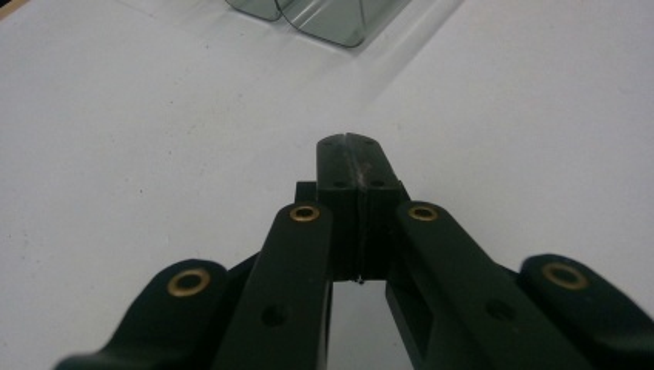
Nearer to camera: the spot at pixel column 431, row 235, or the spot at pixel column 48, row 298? the spot at pixel column 431, row 235
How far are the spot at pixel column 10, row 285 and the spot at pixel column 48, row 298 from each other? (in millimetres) 24 mm
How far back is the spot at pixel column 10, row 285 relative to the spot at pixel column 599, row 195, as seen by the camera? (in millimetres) 33 mm
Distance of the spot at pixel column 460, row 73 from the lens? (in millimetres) 154 mm
